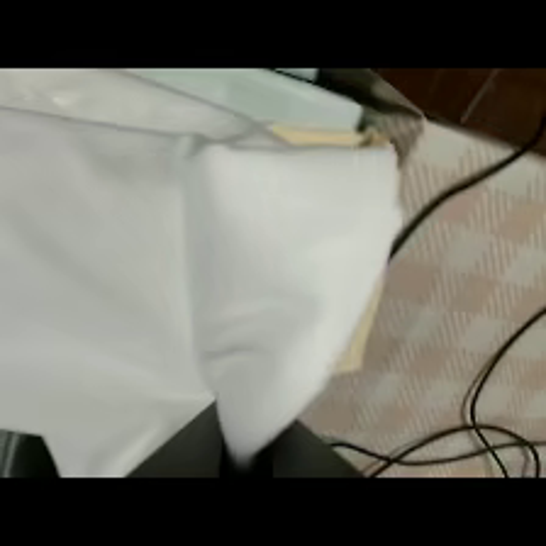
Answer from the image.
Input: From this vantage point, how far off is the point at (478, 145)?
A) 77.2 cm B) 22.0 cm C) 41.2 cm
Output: C
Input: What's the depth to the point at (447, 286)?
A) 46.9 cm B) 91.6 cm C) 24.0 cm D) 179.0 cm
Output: A
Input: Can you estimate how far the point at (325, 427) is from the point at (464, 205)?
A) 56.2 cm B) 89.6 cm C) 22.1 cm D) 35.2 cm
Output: C
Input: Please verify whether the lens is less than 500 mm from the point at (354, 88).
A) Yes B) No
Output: A
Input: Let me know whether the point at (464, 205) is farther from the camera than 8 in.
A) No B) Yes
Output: B
